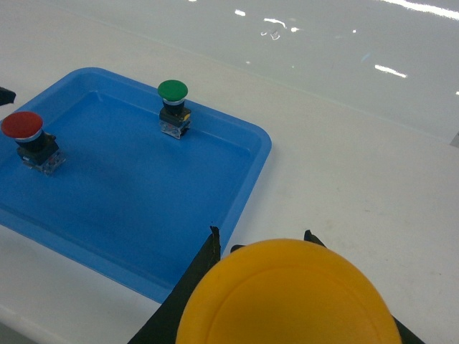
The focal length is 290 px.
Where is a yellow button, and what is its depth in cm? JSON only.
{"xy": [287, 297], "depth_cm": 6.3}
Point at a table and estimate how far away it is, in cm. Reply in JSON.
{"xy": [358, 165], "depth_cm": 43.4}
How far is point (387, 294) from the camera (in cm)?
32.0
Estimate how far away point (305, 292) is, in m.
0.061
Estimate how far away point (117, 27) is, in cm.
59.5
